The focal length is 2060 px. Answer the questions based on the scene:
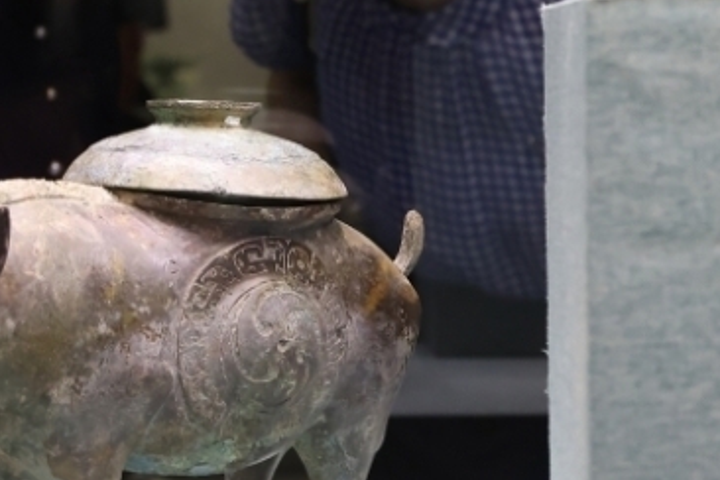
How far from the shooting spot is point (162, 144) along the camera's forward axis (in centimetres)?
267

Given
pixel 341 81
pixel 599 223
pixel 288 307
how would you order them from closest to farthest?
pixel 599 223
pixel 288 307
pixel 341 81

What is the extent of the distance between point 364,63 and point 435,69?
0.12m

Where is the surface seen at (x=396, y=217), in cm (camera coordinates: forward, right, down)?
(355, 6, -4)

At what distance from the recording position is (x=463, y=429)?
3.59 metres

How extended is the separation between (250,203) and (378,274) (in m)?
0.26

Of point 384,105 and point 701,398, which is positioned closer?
point 701,398

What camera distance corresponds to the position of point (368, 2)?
3.55 metres

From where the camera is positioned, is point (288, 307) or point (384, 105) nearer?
point (288, 307)

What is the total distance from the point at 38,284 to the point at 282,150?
38 centimetres

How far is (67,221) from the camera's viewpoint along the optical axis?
8.39 ft

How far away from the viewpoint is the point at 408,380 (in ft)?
11.7

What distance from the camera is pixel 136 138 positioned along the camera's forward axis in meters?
2.71

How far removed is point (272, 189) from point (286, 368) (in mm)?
230

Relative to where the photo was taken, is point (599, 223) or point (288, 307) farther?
point (288, 307)

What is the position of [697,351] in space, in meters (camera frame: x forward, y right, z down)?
(1.89, 0.31, 0.10)

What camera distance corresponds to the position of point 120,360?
2.56 metres

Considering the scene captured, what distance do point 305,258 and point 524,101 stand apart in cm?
96

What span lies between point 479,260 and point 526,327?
0.14 m

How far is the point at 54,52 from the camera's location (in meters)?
3.53

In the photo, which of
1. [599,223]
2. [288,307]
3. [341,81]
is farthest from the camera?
[341,81]

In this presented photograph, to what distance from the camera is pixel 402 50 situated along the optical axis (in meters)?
3.56

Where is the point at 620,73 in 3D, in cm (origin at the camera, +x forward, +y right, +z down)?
(188, 24, -15)
